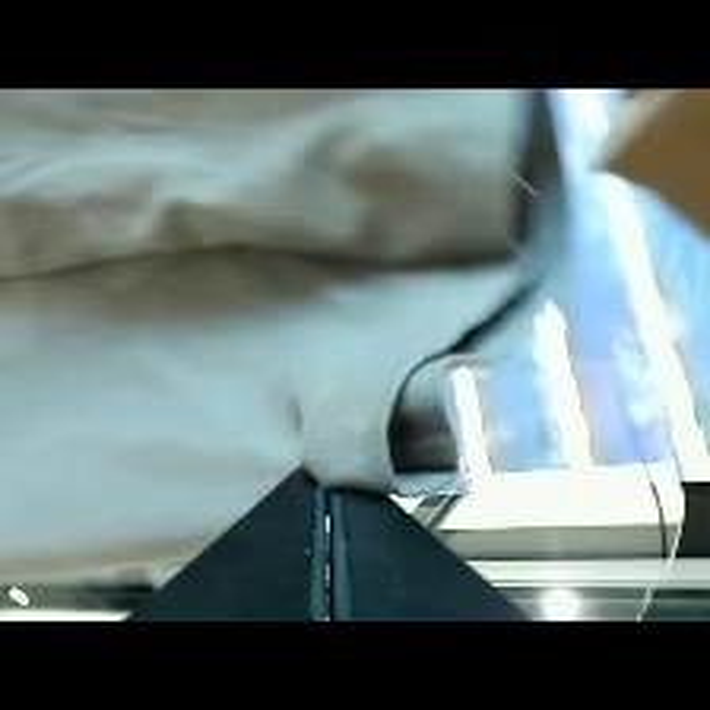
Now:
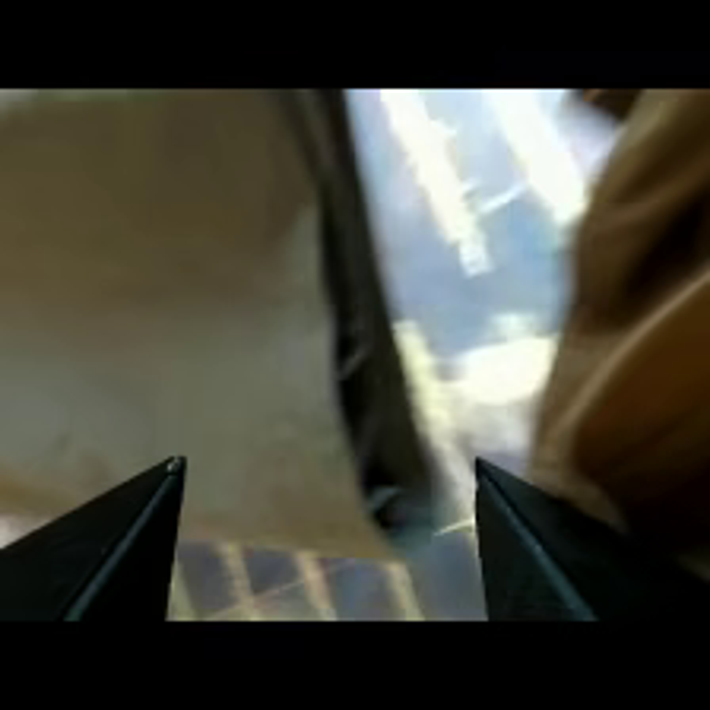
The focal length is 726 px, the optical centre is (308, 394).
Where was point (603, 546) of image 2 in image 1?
on the gripper
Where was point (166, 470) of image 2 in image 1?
on the gripper
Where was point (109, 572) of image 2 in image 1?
on the gripper
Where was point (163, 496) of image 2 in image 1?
on the gripper
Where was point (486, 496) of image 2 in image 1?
on the gripper
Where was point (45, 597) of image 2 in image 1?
on the gripper
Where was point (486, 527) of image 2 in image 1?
on the gripper
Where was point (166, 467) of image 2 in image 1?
on the gripper
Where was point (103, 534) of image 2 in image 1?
on the gripper
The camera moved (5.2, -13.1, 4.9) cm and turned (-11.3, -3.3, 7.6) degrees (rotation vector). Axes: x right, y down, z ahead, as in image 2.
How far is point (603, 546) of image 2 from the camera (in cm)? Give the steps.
Same point in image 1: it moves with the camera, so can't triangulate
Depth ≈ 11.9 cm
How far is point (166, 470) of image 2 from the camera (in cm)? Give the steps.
Same point in image 1: it moves with the camera, so can't triangulate
Depth ≈ 15.5 cm
